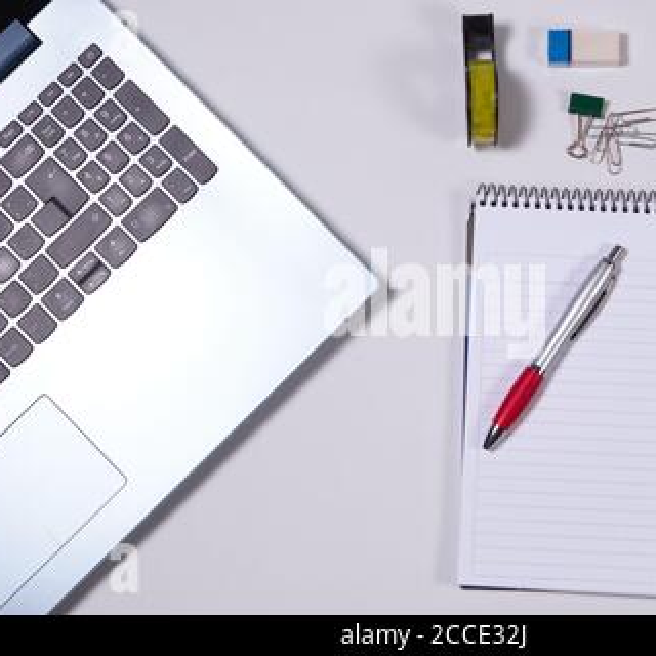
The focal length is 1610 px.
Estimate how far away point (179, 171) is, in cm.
86.4
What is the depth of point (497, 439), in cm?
88.5
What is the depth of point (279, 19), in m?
0.915
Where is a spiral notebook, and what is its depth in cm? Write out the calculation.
Pixel: (603, 400)
Edges: (595, 589), (607, 191)
Apparent size = √((607 - 595)² + (589 - 191)²) = 398 px
Physical size ≈ 22.1 cm
Distance from the camera = focal length · physical size / apparent size = 1610 · 22.1 / 398 = 89.4 cm
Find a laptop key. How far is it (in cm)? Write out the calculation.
Pixel: (78, 236)
Edges: (54, 261), (105, 212)
Apparent size = √((105 - 54)² + (261 - 212)²) = 71 px
Physical size ≈ 3.8 cm
Distance from the camera = focal length · physical size / apparent size = 1610 · 3.8 / 71 = 86.2 cm
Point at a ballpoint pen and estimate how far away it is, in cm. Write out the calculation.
Pixel: (556, 345)
Edges: (486, 447), (624, 249)
Apparent size = √((624 - 486)² + (447 - 249)²) = 241 px
Physical size ≈ 13.3 cm
Distance from the camera = focal length · physical size / apparent size = 1610 · 13.3 / 241 = 88.9 cm
